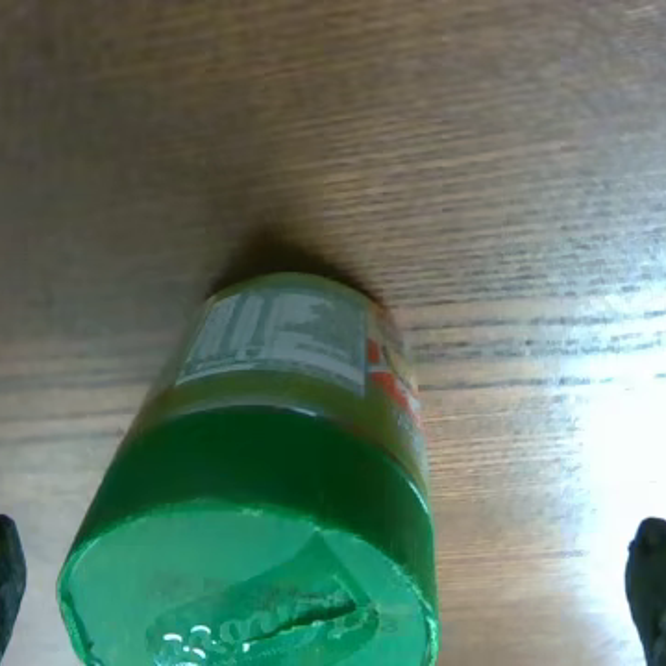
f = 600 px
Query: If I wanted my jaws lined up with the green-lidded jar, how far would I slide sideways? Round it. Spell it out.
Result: left one centimetre
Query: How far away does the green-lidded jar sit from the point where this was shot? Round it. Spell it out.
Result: nine centimetres
